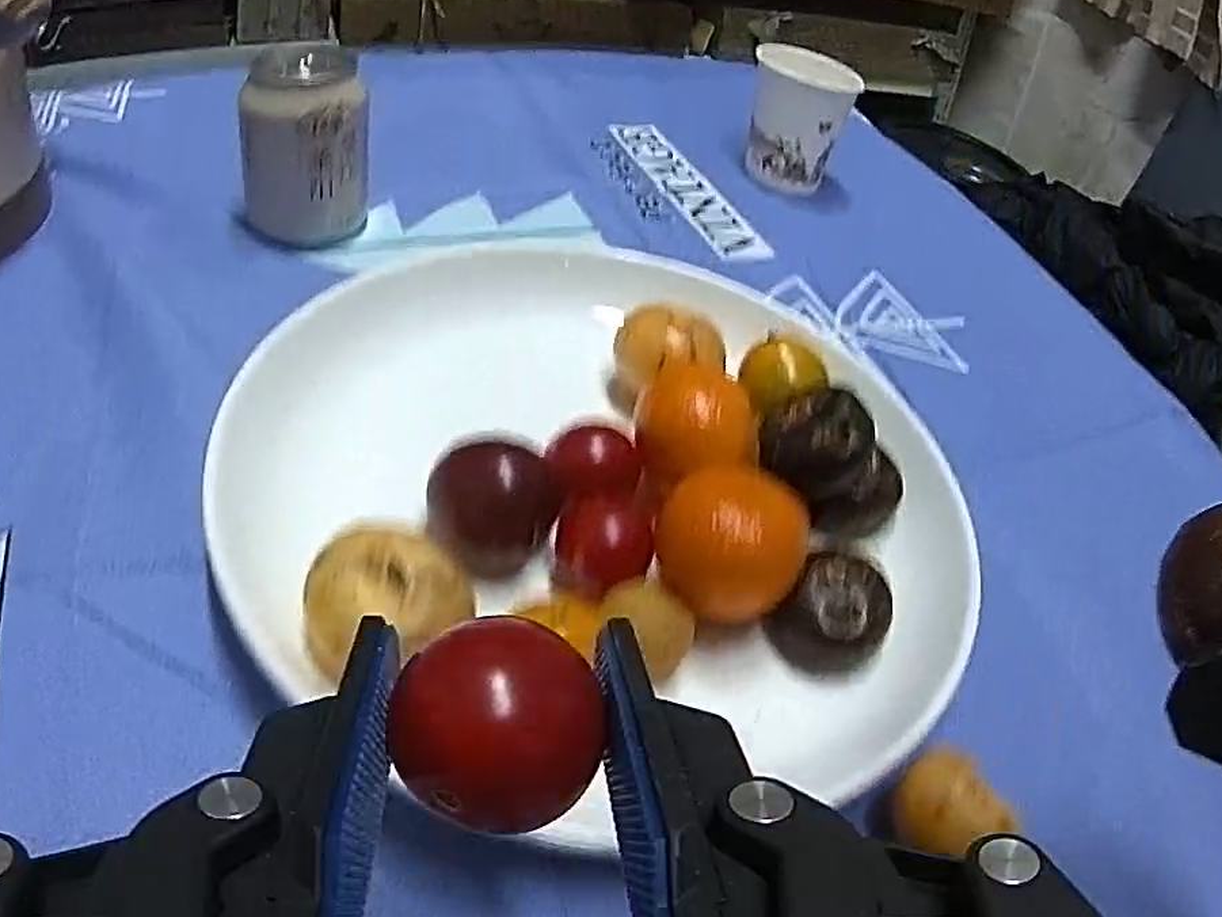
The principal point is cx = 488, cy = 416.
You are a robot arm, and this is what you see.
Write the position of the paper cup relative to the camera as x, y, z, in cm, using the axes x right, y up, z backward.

(18.9, 20.7, -45.7)

